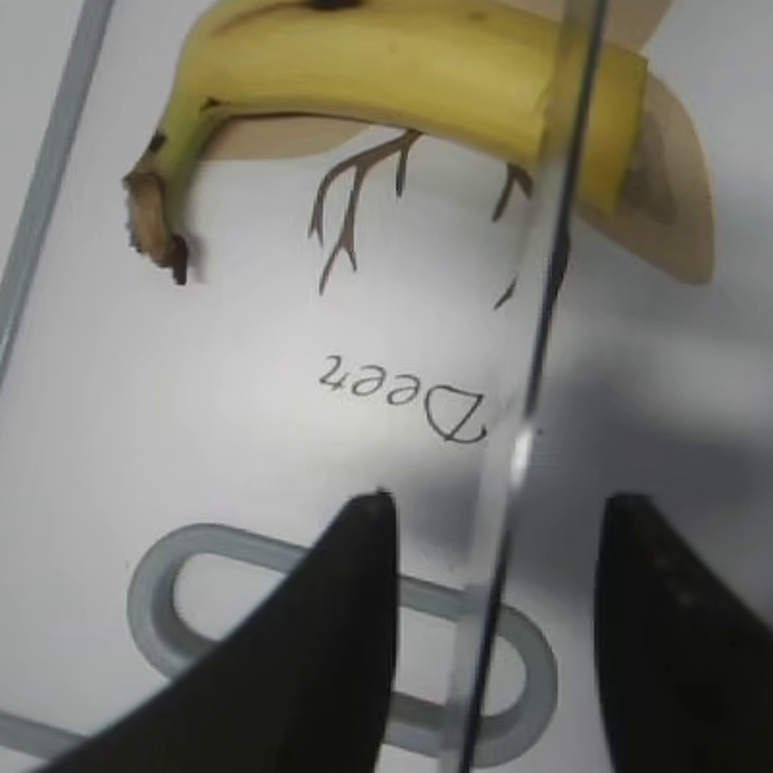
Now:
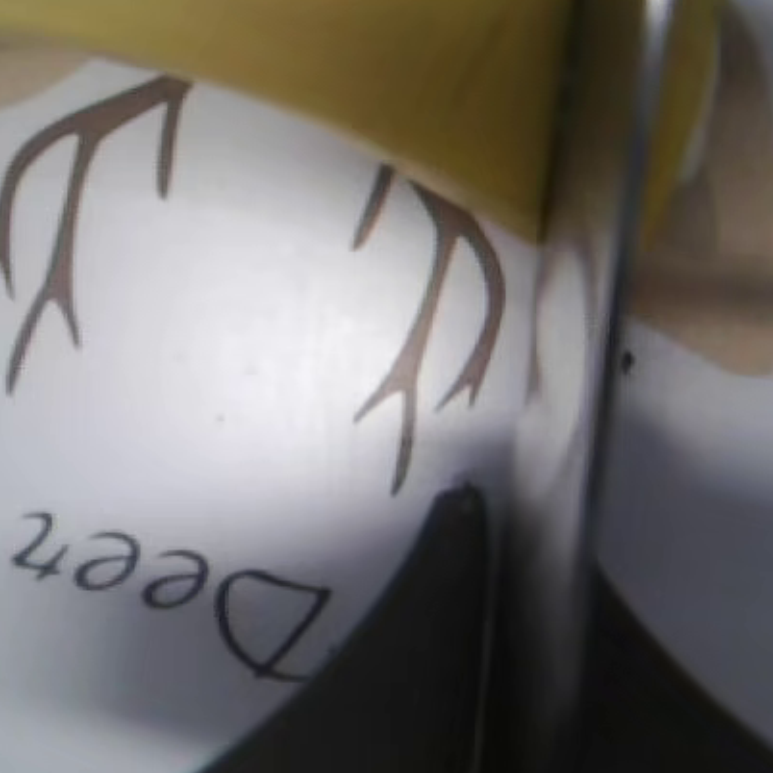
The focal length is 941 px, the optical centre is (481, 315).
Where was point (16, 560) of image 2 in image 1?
[321, 380]
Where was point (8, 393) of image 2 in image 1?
[320, 294]
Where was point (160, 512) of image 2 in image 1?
[395, 355]
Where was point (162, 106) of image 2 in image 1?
[398, 152]
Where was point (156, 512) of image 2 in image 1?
[393, 355]
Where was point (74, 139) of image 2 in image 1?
[354, 169]
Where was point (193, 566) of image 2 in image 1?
[412, 383]
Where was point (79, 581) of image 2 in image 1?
[353, 391]
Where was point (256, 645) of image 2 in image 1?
[445, 424]
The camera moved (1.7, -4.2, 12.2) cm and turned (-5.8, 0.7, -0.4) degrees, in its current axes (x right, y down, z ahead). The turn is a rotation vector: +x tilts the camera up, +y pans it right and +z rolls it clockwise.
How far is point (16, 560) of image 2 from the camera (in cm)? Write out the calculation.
Match in image 1: (321, 380)
Lens distortion: small
Without the rotation = (321, 380) rotated by (5.8, -0.7, 0.4) degrees = (309, 284)
Disparity in x = 309 - 16 = 293 px
Pixels from centre = 309 - 481 = -172 px
Depth = (focal length * move right - pixels from centre * move ahead) / disparity = (941 * 1.7 - (-172) * 12.2) / 293 = (1599.7 - (-2098.4)) / 293 = 3698.1 / 293 = 12.6 cm
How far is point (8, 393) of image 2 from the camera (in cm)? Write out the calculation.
Match in image 1: (320, 294)
Lens distortion: small
Without the rotation = (320, 294) rotated by (5.8, -0.7, 0.4) degrees = (307, 197)
Disparity in x = 307 - 8 = 299 px
Pixels from centre = 307 - 481 = -174 px
Depth = (focal length * move right - pixels from centre * move ahead) / disparity = (941 * 1.7 - (-174) * 12.2) / 299 = (1599.7 - (-2122.8)) / 299 = 3722.5 / 299 = 12.4 cm
